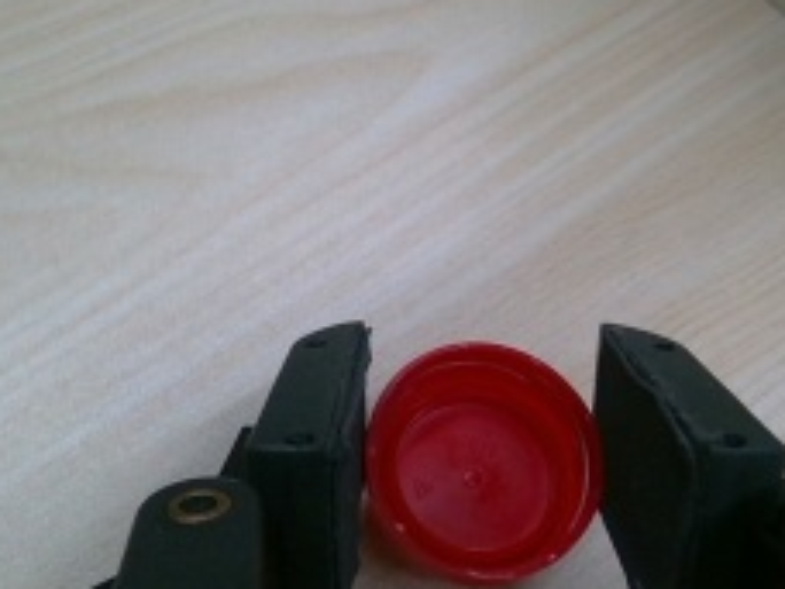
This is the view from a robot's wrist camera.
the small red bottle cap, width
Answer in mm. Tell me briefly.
Approximately 28 mm.
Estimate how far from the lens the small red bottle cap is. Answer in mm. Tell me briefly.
Looks like 92 mm.
